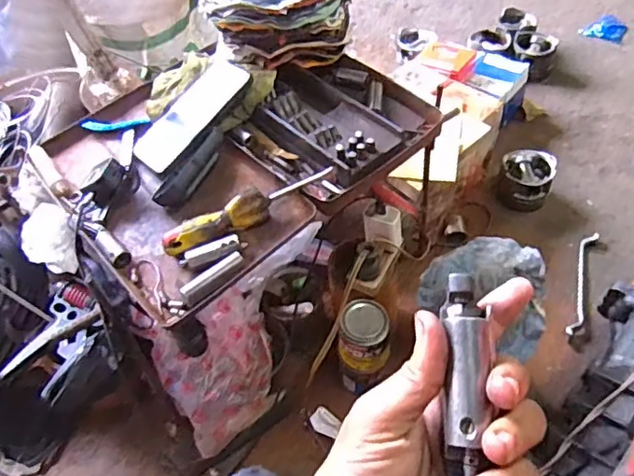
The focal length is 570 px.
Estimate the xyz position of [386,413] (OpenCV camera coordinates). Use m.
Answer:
(0.032, 0.080, 0.272)

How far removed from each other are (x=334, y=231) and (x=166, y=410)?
0.372 metres

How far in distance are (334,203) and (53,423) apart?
55.2cm

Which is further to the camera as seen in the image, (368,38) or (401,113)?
(368,38)

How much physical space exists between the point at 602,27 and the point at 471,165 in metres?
0.700

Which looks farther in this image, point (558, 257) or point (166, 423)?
point (558, 257)

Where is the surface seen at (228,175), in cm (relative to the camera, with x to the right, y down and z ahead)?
(-10.5, -7.6, 68.0)

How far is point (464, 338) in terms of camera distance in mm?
274

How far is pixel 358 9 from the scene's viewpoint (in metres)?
1.562

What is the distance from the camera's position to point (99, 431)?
87.7 cm

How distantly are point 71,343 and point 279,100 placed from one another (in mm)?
421

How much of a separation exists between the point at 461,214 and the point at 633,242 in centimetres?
29.7

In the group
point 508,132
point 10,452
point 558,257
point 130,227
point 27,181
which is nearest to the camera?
point 130,227

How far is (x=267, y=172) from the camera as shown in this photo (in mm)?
675

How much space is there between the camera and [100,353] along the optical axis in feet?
2.199

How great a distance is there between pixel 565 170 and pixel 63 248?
3.045 ft

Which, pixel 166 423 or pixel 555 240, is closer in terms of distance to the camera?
pixel 166 423

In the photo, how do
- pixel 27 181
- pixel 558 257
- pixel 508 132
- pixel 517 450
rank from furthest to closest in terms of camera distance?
pixel 508 132 > pixel 558 257 > pixel 27 181 > pixel 517 450

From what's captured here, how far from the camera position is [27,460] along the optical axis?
857mm

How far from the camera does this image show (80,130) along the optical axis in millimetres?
763

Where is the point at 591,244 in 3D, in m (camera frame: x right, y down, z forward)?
(0.479, 0.007, 1.012)

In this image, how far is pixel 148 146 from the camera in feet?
2.397

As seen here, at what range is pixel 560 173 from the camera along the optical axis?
113.6cm
